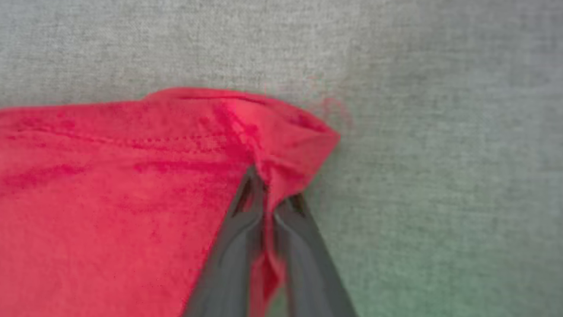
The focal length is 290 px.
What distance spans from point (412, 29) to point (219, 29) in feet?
0.19

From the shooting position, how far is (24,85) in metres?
0.11

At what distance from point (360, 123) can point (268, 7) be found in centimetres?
4.6

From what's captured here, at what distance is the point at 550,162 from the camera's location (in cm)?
8.1

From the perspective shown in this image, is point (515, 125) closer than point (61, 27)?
Yes

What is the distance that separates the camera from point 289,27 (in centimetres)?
8.9

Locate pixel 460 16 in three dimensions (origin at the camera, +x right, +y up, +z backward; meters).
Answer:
(0.050, 0.040, -0.082)

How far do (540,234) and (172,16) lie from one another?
0.13 m

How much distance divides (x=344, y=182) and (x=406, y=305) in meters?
0.04

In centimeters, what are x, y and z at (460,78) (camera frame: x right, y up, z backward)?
(5.0, 2.3, -8.3)

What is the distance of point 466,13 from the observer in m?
0.08

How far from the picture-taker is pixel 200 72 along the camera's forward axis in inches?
3.79

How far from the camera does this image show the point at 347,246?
88mm

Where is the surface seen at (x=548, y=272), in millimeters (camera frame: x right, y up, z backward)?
(76, -32, -83)

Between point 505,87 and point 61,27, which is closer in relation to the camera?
point 505,87

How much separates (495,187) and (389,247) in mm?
34

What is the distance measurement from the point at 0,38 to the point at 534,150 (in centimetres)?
19.1

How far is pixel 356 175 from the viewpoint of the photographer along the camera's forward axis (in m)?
0.09

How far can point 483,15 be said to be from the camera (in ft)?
0.27

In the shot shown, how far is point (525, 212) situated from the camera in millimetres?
83
